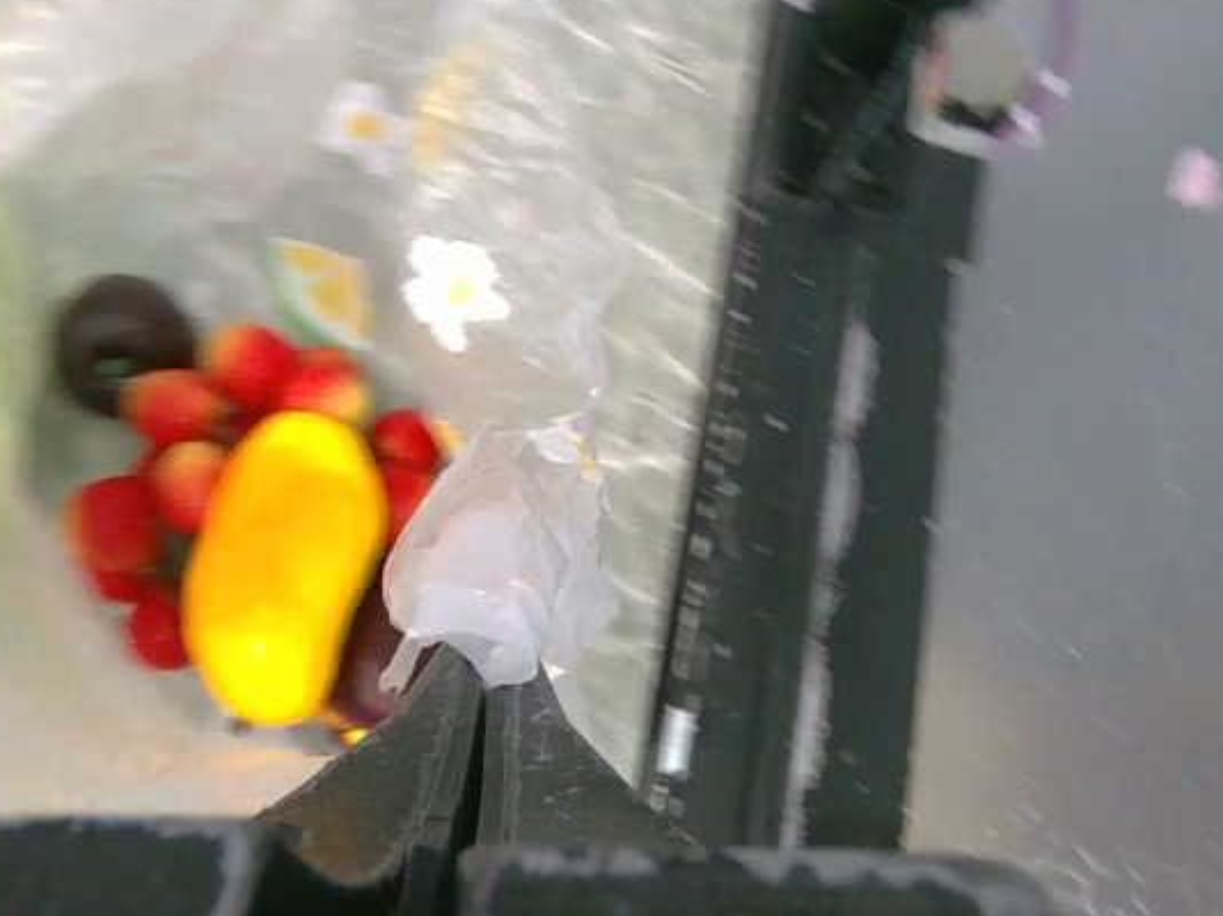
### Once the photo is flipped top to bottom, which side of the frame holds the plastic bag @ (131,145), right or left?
left

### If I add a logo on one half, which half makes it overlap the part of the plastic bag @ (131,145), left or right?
left

